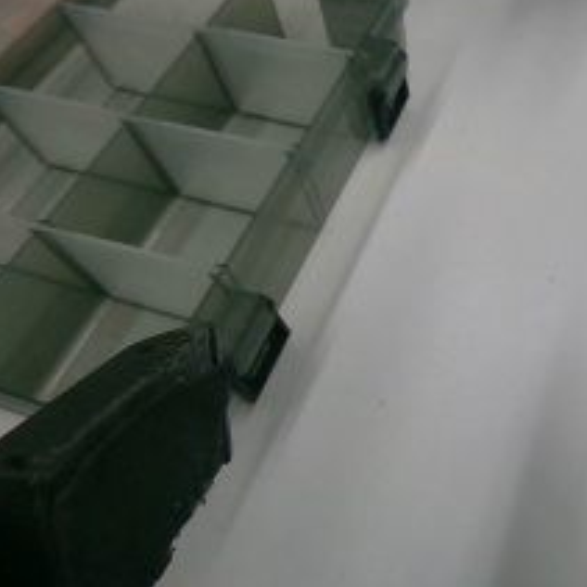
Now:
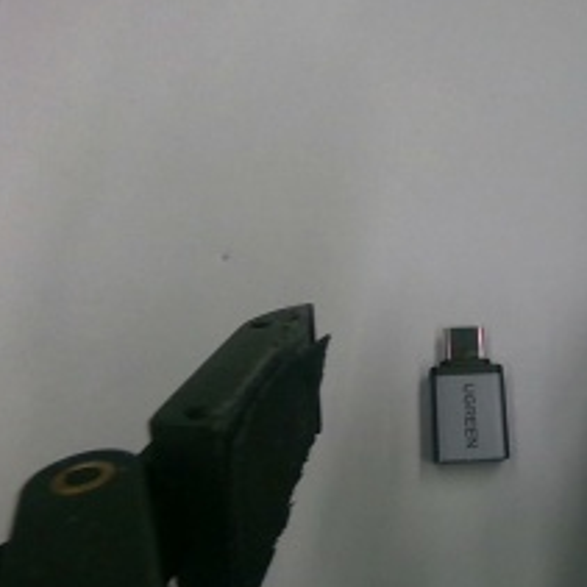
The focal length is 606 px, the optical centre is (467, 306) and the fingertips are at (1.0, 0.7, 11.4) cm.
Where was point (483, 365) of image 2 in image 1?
out of view
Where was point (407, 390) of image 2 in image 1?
out of view
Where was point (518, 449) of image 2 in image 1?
out of view
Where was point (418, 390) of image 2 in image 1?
out of view
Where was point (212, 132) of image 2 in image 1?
[546, 208]
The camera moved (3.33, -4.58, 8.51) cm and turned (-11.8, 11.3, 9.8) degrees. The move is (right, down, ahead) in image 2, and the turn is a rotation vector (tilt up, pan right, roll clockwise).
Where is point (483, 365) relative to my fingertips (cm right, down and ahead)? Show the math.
Match in image 1: out of view, so can't triangulate
Estimated depth ≈ 12.0 cm
Right of the camera = (x − centre x) × depth ÷ focal length = (483 − 467) × 12.0 ÷ 606 = 0.3 cm
Down from the camera = (y − centre y) × depth ÷ focal length = (365 − 306) × 12.0 ÷ 606 = 1.2 cm
From the fingertips = (right, down, depth) − fingertips = (0.3, 1.2, 12.0) − (1.0, 0.7, 11.4) = (-0.7, 0.5, 0.6) cm
Between the fingers? yes
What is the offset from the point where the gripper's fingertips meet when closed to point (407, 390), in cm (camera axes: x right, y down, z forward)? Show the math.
Match in image 1: out of view, so can't triangulate
Estimated depth ≈ 12.4 cm
Right of the camera = (x − centre x) × depth ÷ focal length = (407 − 467) × 12.4 ÷ 606 = -1.2 cm
Down from the camera = (y − centre y) × depth ÷ focal length = (390 − 306) × 12.4 ÷ 606 = 1.7 cm
From the fingertips = (right, down, depth) − fingertips = (-1.2, 1.7, 12.4) − (1.0, 0.7, 11.4) = (-2.2, 1.0, 1.0) cm
Between the fingers? maybe
